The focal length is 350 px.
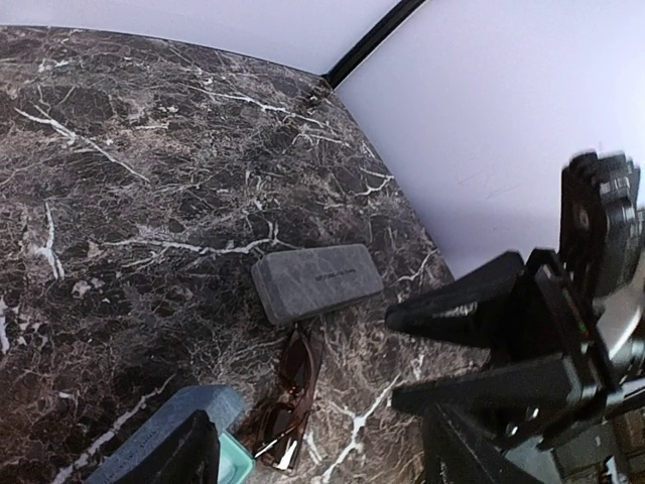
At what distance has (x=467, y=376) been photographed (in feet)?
0.42

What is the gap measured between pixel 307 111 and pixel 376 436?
53.3 centimetres

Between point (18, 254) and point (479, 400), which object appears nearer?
point (479, 400)

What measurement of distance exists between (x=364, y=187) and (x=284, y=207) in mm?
209

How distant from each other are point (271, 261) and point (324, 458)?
0.19 meters

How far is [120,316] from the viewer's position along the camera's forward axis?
0.770 feet

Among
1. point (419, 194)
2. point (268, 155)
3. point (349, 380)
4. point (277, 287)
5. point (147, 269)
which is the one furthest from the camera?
point (419, 194)

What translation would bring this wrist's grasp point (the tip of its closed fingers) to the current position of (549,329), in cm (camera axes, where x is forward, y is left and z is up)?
(4.2, -10.9, 1.4)

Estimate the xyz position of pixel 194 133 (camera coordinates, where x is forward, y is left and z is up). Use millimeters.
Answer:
(387, 145, 132)

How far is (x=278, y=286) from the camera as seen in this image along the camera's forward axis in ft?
1.02

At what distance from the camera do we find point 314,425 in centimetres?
29.4

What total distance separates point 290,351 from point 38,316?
22.4 cm

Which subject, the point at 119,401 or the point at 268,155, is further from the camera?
the point at 268,155

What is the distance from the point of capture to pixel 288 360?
0.31m

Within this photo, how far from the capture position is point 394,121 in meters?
0.76

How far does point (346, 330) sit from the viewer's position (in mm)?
386

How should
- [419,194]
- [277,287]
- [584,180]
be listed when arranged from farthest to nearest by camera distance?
[419,194] → [277,287] → [584,180]

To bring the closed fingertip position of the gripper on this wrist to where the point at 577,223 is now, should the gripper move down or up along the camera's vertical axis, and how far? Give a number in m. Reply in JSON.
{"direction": "up", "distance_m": 0.063}

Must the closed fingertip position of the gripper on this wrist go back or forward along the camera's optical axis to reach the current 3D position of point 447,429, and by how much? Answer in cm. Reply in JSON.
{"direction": "back", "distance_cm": 1.8}

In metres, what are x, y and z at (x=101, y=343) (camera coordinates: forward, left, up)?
(0.214, 0.156, -0.073)

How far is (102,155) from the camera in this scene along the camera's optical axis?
0.29 meters

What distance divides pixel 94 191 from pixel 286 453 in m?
0.29

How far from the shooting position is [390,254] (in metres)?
0.53

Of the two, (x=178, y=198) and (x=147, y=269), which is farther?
(x=178, y=198)

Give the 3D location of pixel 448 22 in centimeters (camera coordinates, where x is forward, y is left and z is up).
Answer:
(62.0, -29.9, 48.9)

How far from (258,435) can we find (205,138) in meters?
0.33

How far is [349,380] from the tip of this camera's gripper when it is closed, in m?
0.28
